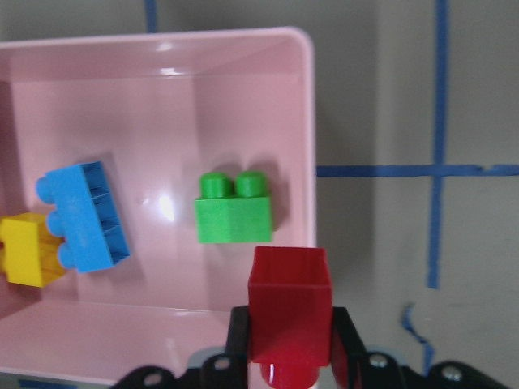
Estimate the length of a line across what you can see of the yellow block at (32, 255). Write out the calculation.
Actual span ~ 6.3 cm
Opposite edges: (32, 213), (32, 285)
Span in pixels = 285 - 213 = 72 px
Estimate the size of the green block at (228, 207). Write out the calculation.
Actual span ~ 6.0 cm
Opposite edges: (195, 208), (270, 206)
Span in pixels = sqrt((270 - 195)**2 + (208 - 206)**2) = 75 px
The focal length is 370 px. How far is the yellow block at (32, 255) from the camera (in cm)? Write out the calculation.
Depth = focal length * actual span / span in pixels = 370 * 6.3 / 72 = 32.4 cm
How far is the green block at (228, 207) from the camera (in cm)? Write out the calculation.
Depth = focal length * actual span / span in pixels = 370 * 6.0 / 75 = 29.6 cm
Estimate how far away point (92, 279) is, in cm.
35.5
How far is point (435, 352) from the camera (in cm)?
30.8
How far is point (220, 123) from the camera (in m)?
0.304
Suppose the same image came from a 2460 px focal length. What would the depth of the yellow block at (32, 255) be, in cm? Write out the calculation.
Depth = focal length * actual span / span in pixels = 2460 * 6.3 / 72 = 215.2 cm
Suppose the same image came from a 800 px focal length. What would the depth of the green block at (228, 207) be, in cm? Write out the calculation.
Depth = focal length * actual span / span in pixels = 800 * 6.0 / 75 = 64.0 cm
